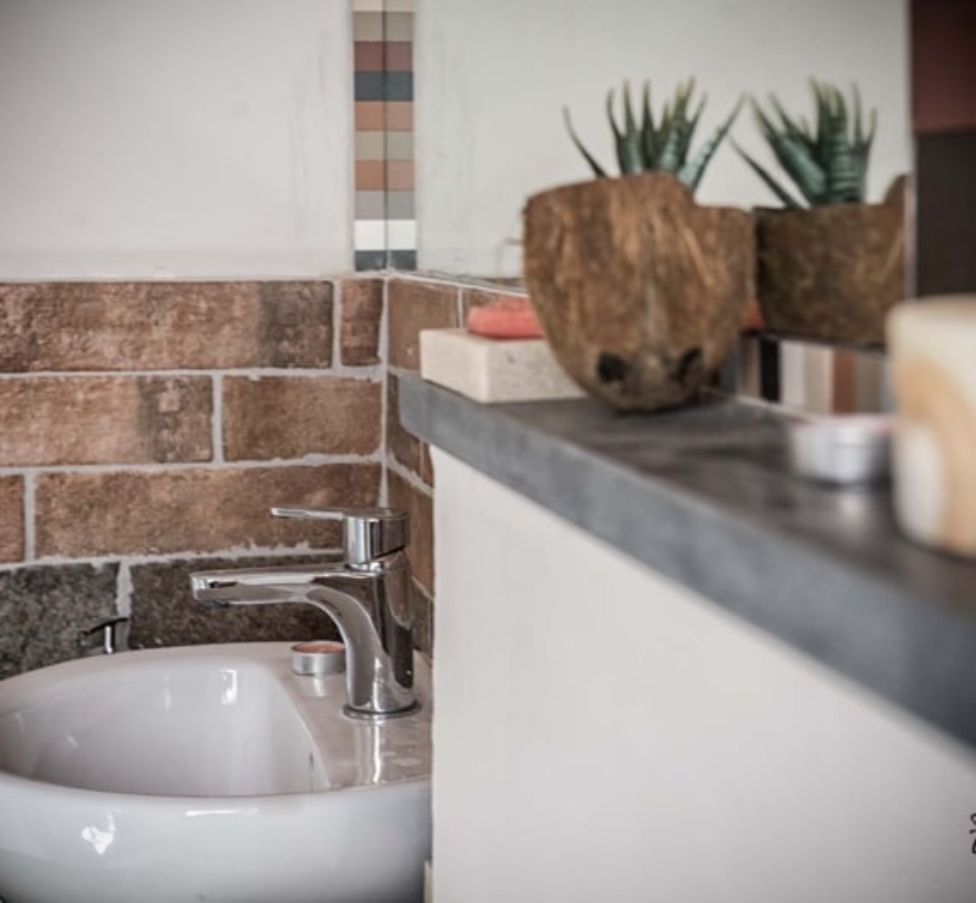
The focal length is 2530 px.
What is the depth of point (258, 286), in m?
1.93
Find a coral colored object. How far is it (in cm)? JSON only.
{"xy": [505, 318], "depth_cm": 126.8}
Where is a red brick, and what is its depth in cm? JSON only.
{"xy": [192, 508], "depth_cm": 192.8}
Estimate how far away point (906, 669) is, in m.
0.88
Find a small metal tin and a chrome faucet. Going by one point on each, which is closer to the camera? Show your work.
Small metal tin: pixel (841, 448), depth ≈ 99.9 cm
Chrome faucet: pixel (346, 601), depth ≈ 166.8 cm
Depths: 99.9 < 166.8
Answer: small metal tin
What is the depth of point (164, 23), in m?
1.92
